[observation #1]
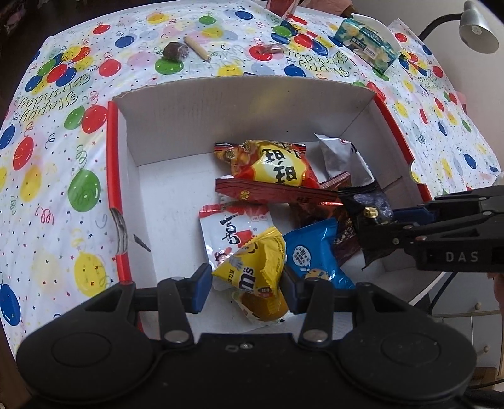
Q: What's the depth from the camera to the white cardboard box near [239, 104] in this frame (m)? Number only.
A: 0.204
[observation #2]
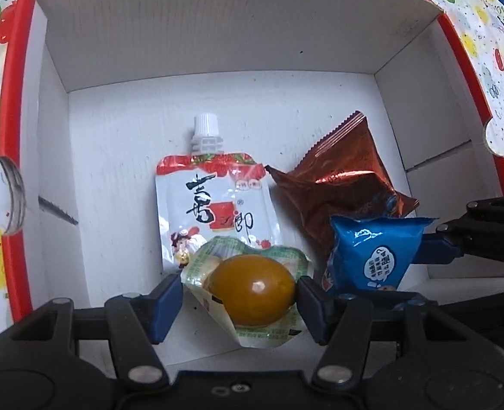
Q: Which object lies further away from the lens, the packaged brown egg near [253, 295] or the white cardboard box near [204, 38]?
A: white cardboard box
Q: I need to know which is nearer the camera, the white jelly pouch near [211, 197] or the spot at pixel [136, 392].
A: spot at pixel [136, 392]
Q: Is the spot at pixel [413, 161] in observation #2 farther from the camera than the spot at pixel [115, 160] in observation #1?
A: yes
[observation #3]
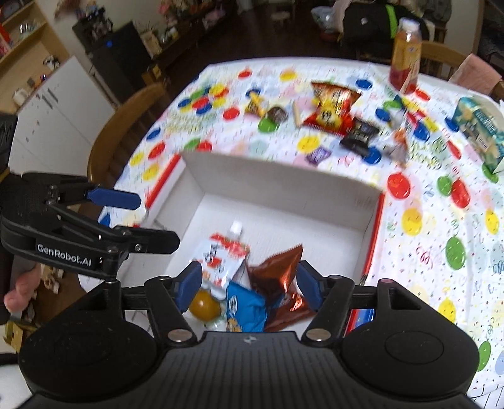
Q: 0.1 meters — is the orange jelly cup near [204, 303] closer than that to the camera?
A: no
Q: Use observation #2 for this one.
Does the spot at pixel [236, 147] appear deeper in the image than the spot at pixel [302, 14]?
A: yes
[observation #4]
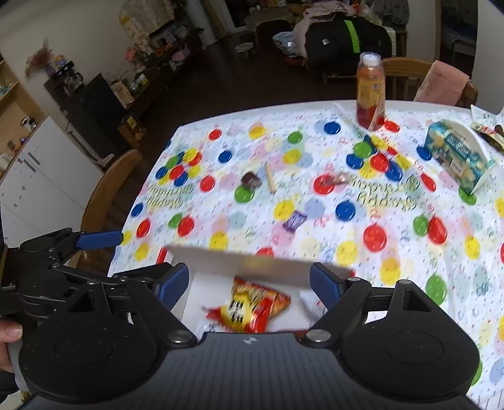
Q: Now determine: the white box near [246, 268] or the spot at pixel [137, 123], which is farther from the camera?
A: spot at pixel [137, 123]
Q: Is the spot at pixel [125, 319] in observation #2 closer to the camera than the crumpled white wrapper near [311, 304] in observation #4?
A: yes
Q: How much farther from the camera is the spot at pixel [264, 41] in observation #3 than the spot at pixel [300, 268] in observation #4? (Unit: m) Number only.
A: 1.952
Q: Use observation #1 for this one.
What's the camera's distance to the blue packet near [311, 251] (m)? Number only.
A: 0.204
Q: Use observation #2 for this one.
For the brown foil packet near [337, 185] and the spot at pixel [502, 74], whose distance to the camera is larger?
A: spot at pixel [502, 74]
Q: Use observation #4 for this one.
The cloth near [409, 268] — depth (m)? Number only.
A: 0.310
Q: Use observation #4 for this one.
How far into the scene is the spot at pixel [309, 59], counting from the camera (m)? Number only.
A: 1.528
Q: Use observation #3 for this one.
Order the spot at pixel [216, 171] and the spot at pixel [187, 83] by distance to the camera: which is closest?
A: spot at pixel [216, 171]
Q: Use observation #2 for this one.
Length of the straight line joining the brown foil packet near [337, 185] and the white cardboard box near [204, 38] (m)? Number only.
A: 0.128
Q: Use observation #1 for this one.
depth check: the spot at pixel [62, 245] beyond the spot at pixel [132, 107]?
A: yes
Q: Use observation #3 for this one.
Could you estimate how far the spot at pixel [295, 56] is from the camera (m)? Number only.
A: 1.888
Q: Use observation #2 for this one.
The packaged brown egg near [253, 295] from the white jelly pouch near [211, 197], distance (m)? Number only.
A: 0.070
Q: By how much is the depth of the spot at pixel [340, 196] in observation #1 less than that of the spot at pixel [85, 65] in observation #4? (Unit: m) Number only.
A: 1.599
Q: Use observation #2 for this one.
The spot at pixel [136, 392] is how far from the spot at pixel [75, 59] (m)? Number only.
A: 0.194
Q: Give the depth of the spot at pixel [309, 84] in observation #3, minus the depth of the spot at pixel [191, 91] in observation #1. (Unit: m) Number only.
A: 0.327
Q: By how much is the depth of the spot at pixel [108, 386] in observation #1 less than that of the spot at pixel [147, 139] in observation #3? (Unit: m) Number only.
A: 0.510
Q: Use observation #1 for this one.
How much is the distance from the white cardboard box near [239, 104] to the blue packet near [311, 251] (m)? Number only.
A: 0.152
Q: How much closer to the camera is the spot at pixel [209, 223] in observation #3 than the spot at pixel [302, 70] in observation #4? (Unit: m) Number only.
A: 1.715
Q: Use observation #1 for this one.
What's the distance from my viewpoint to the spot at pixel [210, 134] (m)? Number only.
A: 0.234
